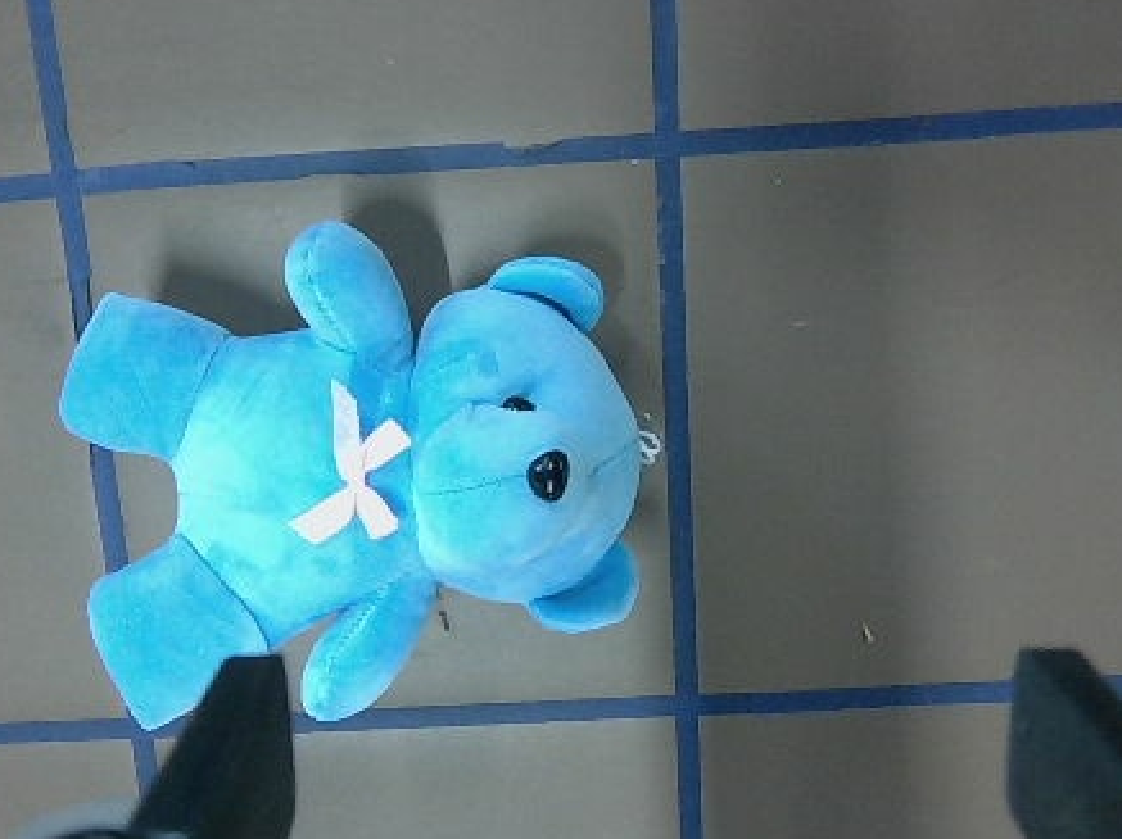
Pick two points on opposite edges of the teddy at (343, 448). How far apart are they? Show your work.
Physical size: about 15.9 cm
Edge pixels: (291, 247), (402, 669)
Apparent size = sqrt((402 - 291)^2 + (669 - 247)^2) = 436 px
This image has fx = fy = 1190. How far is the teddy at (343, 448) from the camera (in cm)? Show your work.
Depth = focal length * physical size / apparent size = 1190 * 15.9 / 436 = 43.4 cm
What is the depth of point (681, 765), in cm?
49.6
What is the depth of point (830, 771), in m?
0.495
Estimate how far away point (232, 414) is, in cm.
42.2
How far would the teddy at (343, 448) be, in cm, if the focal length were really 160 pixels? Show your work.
Depth = focal length * physical size / apparent size = 160 * 15.9 / 436 = 5.8 cm
